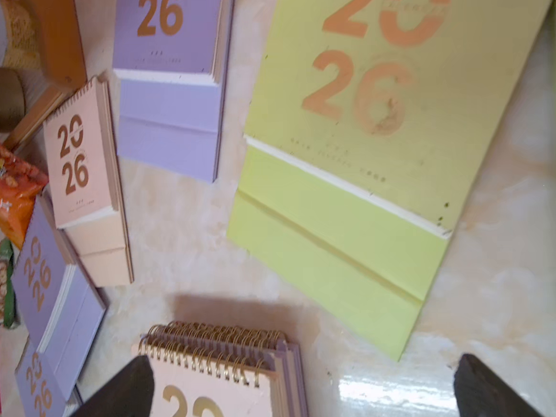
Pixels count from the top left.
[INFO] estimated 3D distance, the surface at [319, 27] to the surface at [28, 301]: 54 centimeters
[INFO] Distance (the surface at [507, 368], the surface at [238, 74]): 24 centimeters
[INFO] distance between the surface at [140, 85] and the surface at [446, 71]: 29 centimeters
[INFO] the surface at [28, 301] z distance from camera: 49 centimeters
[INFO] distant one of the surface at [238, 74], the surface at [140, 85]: the surface at [140, 85]
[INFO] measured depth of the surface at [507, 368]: 16 centimeters
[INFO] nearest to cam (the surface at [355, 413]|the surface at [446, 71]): the surface at [446, 71]
